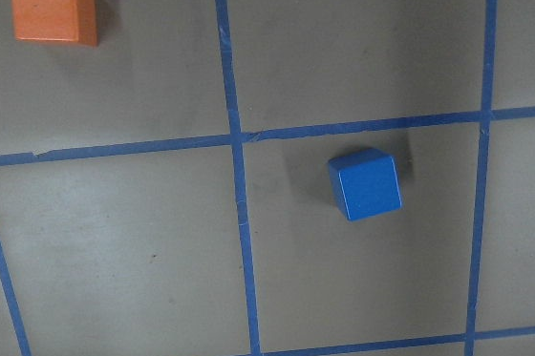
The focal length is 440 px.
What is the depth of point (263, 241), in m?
0.447
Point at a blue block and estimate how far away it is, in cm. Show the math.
Pixel: (364, 177)
Opposite edges: (333, 191), (396, 175)
Apparent size = sqrt((396 - 333)**2 + (191 - 175)**2) = 65 px
Actual size ~ 5.8 cm
Distance from the camera = focal length * actual size / apparent size = 440 * 5.8 / 65 = 39.3 cm
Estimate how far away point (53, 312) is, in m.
0.462
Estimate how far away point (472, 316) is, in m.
0.481
